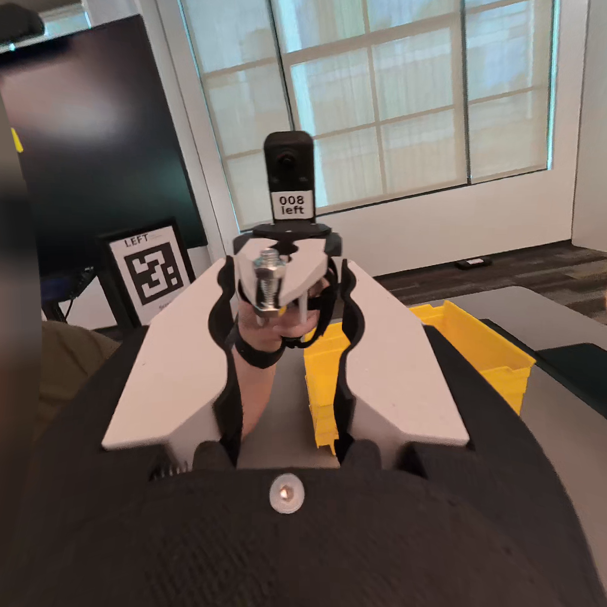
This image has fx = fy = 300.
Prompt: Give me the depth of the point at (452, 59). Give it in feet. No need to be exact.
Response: 8

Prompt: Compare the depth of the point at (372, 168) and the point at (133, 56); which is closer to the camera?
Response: point at (133, 56)

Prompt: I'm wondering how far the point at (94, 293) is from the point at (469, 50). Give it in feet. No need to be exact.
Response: 13

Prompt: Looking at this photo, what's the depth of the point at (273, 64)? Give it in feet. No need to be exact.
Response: 8

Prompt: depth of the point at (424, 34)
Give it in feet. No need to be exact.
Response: 8

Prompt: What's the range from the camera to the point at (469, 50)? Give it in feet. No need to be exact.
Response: 8

